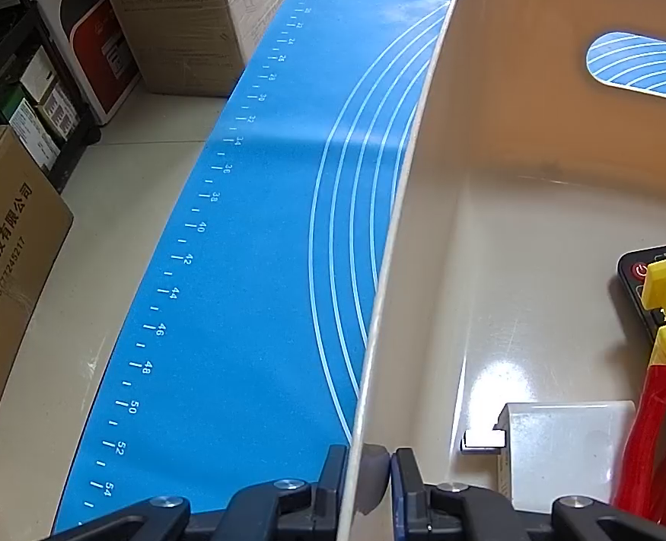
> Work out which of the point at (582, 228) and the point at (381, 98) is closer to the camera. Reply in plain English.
Going with the point at (582, 228).
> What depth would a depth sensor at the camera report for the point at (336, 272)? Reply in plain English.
I'd estimate 26.3 cm.
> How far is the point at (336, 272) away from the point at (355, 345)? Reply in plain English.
approx 3.8 cm
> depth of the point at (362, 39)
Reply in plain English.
35.5 cm from the camera.
